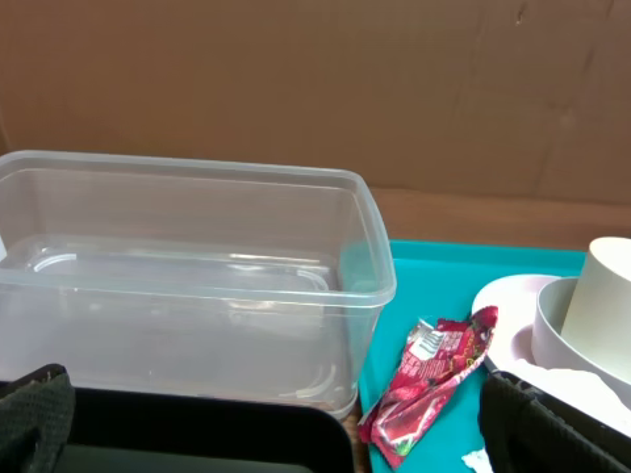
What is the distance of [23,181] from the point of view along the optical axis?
36.0 centimetres

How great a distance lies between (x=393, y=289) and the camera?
0.236 m

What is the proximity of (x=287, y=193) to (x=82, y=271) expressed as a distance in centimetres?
20.3

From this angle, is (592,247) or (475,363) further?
(592,247)

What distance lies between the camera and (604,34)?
0.528 m

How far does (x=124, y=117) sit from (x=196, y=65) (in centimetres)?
13.0

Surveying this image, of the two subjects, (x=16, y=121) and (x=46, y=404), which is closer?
(x=46, y=404)

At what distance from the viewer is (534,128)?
584 millimetres

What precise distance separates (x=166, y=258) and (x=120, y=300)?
6.96 inches

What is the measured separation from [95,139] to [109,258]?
10.77 inches

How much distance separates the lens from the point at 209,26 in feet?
1.690

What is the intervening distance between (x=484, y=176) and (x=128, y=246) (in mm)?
479

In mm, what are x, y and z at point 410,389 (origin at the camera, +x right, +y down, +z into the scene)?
(57, 92, 262)

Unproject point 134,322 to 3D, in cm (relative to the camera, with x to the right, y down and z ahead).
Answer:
(-11.1, 5.3, 25.3)

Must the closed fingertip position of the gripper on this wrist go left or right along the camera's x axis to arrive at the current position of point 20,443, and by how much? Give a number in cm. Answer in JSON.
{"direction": "left", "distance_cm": 4.4}

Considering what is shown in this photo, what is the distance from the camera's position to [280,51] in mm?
531

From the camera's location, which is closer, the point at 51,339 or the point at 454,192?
the point at 51,339

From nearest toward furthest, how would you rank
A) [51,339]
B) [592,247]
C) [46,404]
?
[46,404], [51,339], [592,247]

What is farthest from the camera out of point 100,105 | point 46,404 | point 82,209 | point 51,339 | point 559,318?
point 100,105

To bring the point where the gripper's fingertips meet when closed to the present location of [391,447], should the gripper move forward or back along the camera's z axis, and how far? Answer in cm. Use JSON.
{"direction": "forward", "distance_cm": 15.4}

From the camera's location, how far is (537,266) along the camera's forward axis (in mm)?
459

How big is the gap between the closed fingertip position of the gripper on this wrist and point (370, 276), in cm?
18.1

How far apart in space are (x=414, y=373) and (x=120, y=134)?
0.512 m

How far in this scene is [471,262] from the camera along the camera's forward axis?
45.5 cm

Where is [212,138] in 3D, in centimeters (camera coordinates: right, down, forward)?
(-14.5, -13.7, 58.6)

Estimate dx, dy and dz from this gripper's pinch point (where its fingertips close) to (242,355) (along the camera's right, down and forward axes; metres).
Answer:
(-0.038, 0.042, 0.175)

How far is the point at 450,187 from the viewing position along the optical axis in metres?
0.625
